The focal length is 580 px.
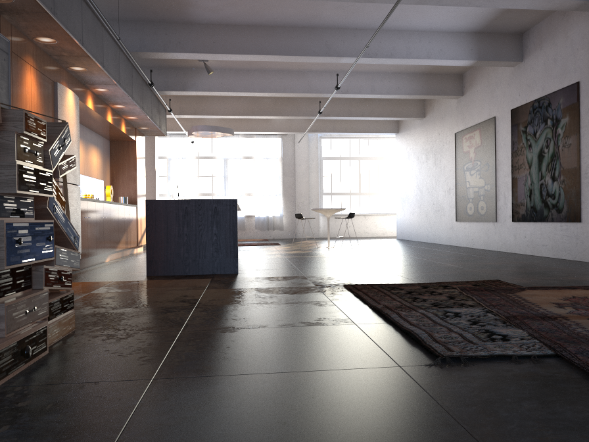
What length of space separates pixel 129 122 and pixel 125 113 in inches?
38.1

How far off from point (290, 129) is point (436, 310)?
14990mm

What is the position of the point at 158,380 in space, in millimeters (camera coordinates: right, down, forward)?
(-581, 685, 2541)

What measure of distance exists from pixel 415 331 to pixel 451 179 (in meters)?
11.3

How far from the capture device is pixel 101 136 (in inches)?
476

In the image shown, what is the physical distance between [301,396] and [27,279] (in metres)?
1.76

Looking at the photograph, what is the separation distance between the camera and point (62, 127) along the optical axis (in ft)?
11.8

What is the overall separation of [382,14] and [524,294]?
607 cm

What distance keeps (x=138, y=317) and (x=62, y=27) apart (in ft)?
11.8

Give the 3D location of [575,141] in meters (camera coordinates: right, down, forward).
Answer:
(4.26, -1.21, 8.60)

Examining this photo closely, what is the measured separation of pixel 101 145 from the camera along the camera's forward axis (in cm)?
1208

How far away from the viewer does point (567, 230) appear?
886cm

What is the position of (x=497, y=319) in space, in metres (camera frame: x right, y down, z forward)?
(1.31, 0.64, 3.69)

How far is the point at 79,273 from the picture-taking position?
8.06 m

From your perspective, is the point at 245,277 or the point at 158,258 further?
the point at 158,258

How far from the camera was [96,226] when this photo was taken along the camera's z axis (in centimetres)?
943

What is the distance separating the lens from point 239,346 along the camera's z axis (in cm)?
317

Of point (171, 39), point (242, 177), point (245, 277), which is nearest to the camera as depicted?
point (245, 277)

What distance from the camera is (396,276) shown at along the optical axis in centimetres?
676

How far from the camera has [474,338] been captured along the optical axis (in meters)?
3.12

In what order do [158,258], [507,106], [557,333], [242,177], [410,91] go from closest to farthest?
1. [557,333]
2. [158,258]
3. [507,106]
4. [410,91]
5. [242,177]

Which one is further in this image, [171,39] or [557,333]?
[171,39]

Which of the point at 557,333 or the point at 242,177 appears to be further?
the point at 242,177
